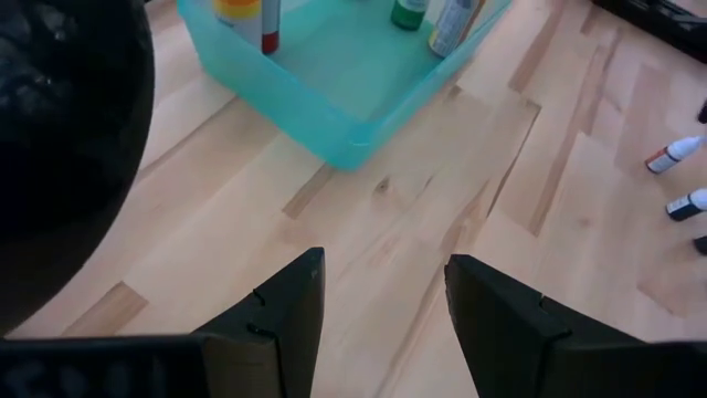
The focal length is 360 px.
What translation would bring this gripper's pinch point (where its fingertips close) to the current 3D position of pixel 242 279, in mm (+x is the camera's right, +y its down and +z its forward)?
(-82, 30, 117)

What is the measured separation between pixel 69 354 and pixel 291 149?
0.830ft

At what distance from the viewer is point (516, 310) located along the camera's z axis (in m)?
0.07

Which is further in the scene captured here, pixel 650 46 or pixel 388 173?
pixel 650 46

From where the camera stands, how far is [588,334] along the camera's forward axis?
0.06 m

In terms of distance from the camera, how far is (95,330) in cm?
19.6

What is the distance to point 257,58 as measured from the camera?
238 mm

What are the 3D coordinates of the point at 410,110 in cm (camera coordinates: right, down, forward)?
(4.6, -7.8, 30.3)

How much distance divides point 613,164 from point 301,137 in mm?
311

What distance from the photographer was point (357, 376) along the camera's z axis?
0.21 meters

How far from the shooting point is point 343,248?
0.822 ft

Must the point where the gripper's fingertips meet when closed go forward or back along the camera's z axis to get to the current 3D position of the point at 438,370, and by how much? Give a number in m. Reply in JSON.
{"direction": "forward", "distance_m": 0.115}

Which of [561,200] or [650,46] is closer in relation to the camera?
[561,200]

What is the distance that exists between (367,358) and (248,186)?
142 millimetres

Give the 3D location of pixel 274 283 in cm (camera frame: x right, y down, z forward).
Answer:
(-1.8, 1.8, 7.9)

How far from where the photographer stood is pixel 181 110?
0.911 ft

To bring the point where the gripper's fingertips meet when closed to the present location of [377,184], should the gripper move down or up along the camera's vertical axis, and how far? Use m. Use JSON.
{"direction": "up", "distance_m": 0.033}

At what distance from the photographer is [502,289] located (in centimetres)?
7.9

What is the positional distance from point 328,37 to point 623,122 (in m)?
0.33

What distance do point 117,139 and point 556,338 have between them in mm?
96

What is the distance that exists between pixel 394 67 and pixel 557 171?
18.4 cm

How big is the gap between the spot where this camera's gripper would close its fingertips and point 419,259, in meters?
0.15

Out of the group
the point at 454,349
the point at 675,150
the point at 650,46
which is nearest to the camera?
the point at 454,349

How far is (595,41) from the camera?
46.0cm

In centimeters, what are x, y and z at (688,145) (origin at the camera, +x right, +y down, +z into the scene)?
(31.3, -5.4, 33.3)

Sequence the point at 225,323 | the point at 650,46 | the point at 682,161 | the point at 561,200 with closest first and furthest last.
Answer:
the point at 225,323 → the point at 561,200 → the point at 682,161 → the point at 650,46

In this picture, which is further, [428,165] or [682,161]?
[682,161]
